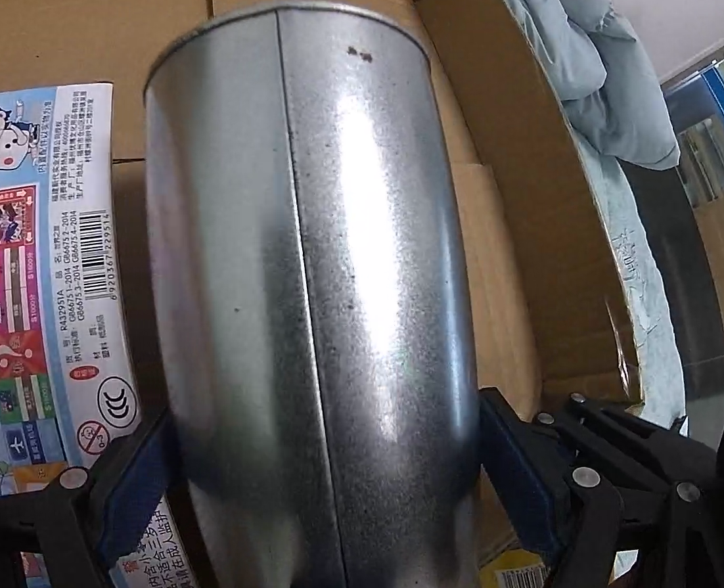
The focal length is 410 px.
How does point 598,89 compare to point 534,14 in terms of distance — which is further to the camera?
point 598,89

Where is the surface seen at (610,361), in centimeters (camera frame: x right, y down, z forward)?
(14.2, 3.9, 19.7)

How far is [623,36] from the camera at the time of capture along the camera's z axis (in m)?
0.298

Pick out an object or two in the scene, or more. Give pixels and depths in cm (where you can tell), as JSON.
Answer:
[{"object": "box", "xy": [498, 44], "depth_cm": 21.7}, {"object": "can", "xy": [311, 286]}]

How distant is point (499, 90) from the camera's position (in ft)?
0.745

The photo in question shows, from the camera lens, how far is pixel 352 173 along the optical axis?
0.072 meters

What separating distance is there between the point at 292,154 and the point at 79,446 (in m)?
0.106

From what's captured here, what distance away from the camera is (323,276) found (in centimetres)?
7.1

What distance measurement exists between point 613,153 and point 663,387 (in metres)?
0.322

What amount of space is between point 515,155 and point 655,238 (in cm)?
233.5

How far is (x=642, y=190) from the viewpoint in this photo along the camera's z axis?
6.126 ft

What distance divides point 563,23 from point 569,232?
26.0cm

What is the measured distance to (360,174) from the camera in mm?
73

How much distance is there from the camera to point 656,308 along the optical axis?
0.476 metres

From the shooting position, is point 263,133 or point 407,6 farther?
point 407,6

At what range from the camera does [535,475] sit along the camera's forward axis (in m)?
0.074

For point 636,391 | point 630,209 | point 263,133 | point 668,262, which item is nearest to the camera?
point 263,133

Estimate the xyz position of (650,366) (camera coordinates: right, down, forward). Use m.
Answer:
(0.374, 0.095, 0.418)
